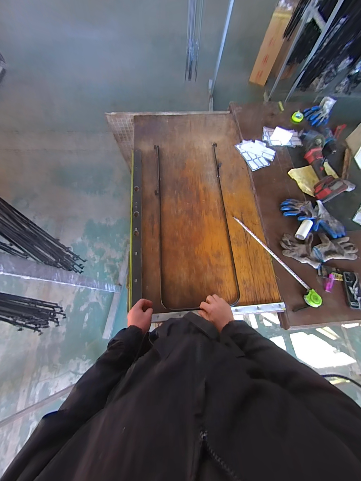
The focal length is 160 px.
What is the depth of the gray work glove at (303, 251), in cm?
74.3
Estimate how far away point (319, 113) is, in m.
1.036
